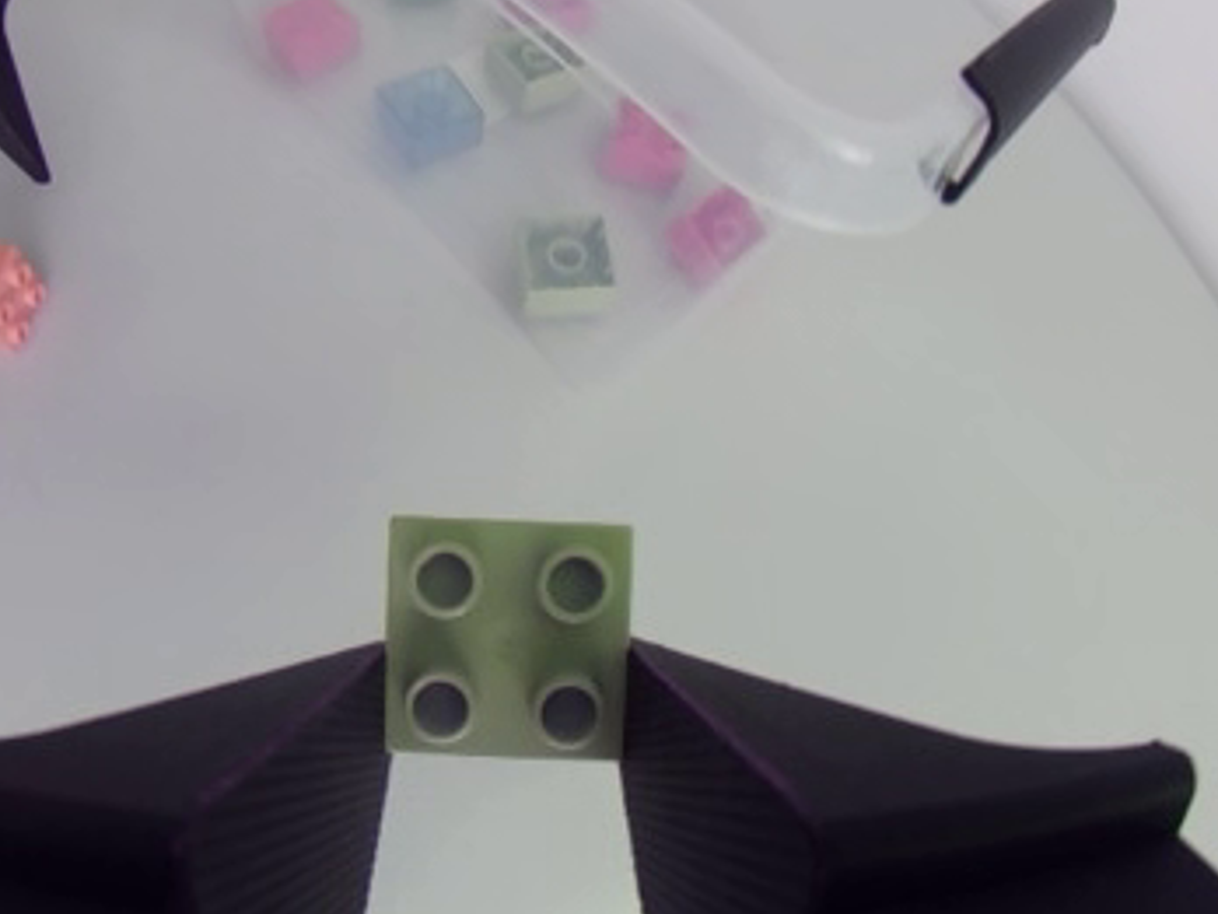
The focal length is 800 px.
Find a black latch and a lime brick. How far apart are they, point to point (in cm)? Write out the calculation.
Black latch: pixel (1020, 50), depth ≈ 11.9 cm
Lime brick: pixel (516, 632), depth ≈ 9.9 cm
Gap across the image ≈ 14.2 cm
Depth gap = 11.9 − 9.9 = 2.0 cm
Distance = √(gap across the image² + depth gap²) = √(14.2² + 2.0²) = 14.3 cm
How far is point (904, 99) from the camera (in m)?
0.362
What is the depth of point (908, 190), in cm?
11.6
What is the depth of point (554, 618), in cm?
9.7
